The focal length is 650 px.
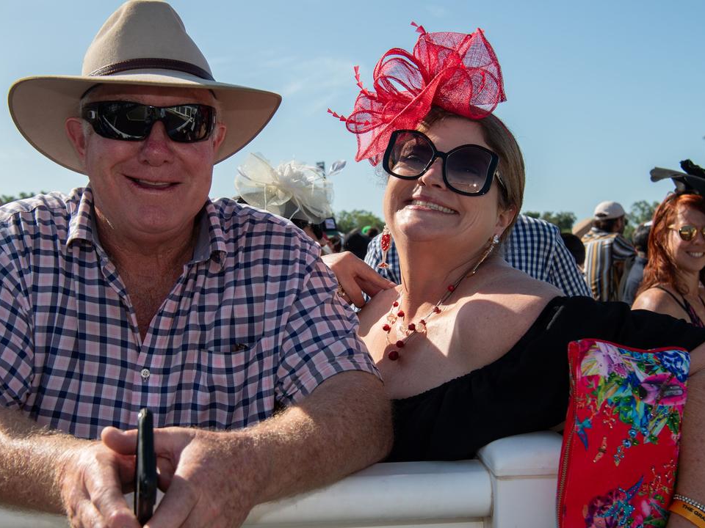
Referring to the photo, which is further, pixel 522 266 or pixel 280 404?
pixel 522 266

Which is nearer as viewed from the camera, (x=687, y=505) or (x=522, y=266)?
(x=687, y=505)

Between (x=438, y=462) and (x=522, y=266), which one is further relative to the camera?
(x=522, y=266)

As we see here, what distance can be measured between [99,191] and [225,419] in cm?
79

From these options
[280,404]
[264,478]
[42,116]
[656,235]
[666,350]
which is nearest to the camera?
[264,478]

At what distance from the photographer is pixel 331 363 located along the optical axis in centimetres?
179

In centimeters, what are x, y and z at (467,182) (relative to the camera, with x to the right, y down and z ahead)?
(37, -26, 209)

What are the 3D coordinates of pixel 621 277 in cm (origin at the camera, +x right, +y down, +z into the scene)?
(256, 13, 623)

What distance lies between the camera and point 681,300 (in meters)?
3.26

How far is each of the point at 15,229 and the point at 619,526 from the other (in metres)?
1.79

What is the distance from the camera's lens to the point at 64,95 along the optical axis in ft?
7.32

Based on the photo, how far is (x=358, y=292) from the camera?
254cm

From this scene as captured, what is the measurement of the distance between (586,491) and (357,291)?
1262mm

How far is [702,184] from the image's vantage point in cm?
324

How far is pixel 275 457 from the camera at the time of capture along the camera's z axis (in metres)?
1.38

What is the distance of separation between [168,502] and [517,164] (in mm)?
1601

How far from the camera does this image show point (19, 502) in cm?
133

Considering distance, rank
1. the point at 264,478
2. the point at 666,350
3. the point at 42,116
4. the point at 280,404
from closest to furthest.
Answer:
the point at 264,478, the point at 666,350, the point at 280,404, the point at 42,116

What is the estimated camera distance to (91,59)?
2.05 m

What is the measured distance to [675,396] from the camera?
4.98 feet

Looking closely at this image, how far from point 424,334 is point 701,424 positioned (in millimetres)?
839

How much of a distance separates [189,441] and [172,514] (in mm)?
167

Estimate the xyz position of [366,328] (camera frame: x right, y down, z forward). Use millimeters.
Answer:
(54, 243, 2475)
